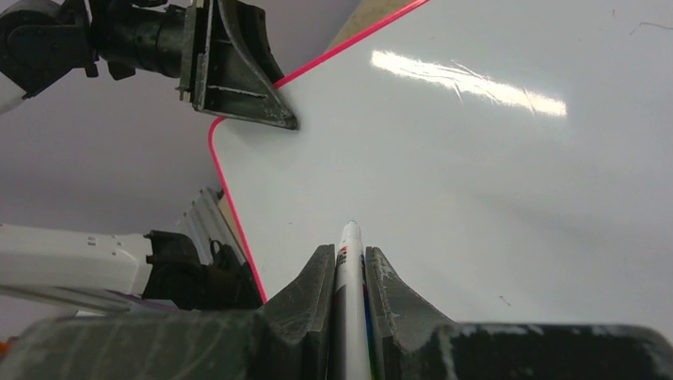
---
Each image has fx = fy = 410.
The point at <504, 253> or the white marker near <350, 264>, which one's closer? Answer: the white marker near <350, 264>
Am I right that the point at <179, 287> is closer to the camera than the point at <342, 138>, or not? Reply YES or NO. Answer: NO
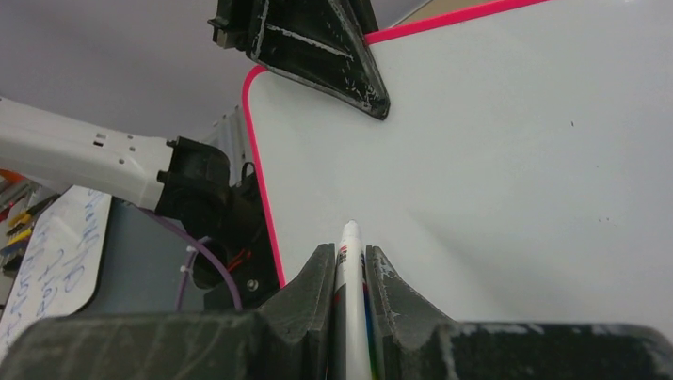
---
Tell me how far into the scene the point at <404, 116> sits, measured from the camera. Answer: about 21.8 cm
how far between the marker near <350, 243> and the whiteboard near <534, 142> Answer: about 10.6 cm
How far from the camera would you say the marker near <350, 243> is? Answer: about 13.8 cm
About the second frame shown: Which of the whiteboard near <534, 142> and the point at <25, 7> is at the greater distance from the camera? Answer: the point at <25, 7>
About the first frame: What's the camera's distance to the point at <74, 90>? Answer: about 66.6 cm
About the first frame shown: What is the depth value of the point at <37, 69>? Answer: about 35.6 cm
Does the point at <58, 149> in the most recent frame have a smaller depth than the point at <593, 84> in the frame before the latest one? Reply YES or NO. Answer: NO
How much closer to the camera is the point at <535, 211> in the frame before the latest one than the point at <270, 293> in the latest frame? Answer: 19.3 cm
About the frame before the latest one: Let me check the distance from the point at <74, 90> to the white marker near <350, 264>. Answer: about 71.1 cm
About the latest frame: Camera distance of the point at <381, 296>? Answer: about 9.4 cm
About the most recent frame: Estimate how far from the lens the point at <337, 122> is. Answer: about 24.4 cm
